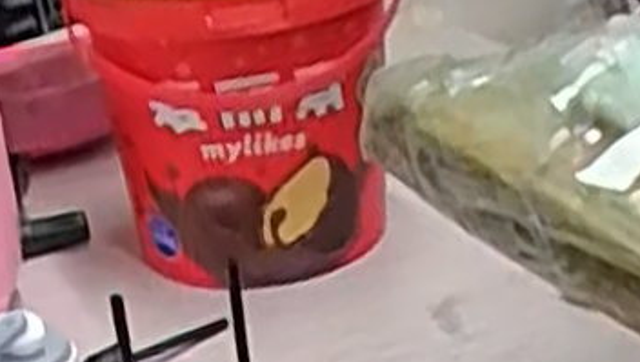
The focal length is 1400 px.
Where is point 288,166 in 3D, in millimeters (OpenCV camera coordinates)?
(-12, -6, 545)

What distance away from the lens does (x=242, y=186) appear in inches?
21.72

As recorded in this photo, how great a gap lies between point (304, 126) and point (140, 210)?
0.082 metres

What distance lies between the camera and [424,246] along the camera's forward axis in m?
0.574

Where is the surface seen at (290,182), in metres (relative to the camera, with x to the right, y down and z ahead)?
(-0.012, 0.001, 0.547)

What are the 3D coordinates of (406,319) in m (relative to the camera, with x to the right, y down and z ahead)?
(0.032, 0.052, 0.529)

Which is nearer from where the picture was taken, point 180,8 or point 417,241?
point 180,8

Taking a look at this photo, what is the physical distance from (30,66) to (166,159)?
142 millimetres

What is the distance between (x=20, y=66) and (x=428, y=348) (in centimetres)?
25.8

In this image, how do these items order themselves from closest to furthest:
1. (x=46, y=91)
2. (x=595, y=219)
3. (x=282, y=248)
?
(x=595, y=219)
(x=282, y=248)
(x=46, y=91)

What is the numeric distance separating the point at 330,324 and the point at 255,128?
80mm

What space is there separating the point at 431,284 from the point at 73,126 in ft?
0.734

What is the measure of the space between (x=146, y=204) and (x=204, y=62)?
3.03 inches

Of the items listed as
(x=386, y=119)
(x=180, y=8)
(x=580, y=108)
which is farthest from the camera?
(x=180, y=8)

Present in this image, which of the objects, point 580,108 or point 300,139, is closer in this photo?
point 580,108

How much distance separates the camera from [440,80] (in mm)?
348

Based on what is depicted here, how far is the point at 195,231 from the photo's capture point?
564mm

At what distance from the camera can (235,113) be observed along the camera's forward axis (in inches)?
20.90

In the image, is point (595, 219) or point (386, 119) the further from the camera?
point (386, 119)

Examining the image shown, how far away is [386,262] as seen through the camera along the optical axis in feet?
1.887

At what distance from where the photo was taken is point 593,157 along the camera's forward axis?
11.68 inches

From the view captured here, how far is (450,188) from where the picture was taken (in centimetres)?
33.3

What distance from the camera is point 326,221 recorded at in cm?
56.0
